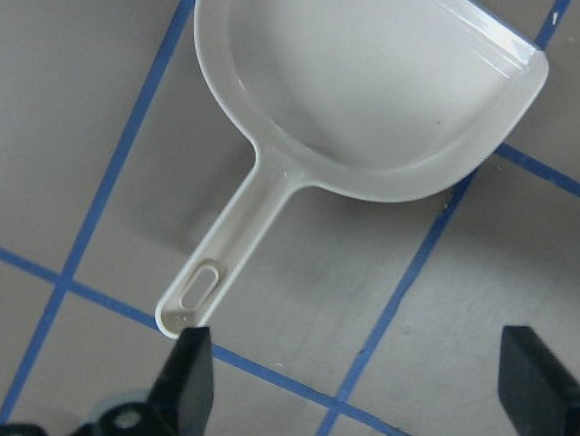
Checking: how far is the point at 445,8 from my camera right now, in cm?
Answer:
Its depth is about 32.1 cm.
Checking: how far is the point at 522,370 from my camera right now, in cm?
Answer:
Its depth is about 12.9 cm.
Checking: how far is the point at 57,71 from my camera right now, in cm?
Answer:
Its depth is about 34.6 cm.
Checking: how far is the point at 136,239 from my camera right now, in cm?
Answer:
Its depth is about 36.3 cm.
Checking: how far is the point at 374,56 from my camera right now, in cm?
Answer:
Its depth is about 33.0 cm.
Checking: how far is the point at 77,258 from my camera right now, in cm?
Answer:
Its depth is about 36.8 cm.
